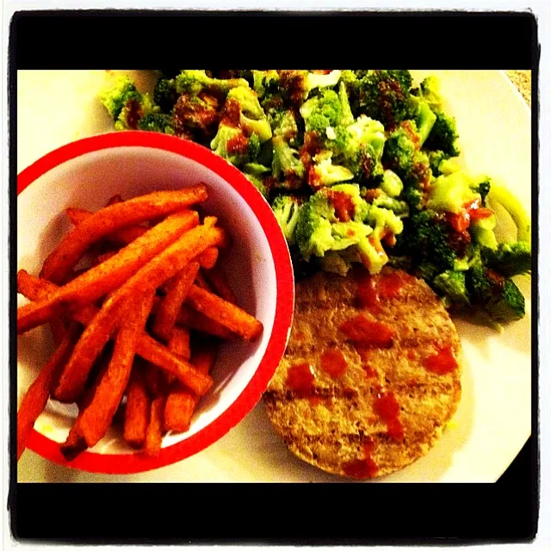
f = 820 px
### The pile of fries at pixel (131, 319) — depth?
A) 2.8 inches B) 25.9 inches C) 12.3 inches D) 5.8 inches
C

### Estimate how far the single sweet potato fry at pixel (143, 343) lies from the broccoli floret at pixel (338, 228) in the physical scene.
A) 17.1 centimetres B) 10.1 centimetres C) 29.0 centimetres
B

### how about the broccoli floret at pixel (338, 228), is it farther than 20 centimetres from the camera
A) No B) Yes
B

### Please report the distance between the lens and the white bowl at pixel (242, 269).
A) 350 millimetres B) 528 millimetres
A

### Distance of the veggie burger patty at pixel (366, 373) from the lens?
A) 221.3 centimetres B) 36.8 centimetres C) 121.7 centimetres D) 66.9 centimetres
B

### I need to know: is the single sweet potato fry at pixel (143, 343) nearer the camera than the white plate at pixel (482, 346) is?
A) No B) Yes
B

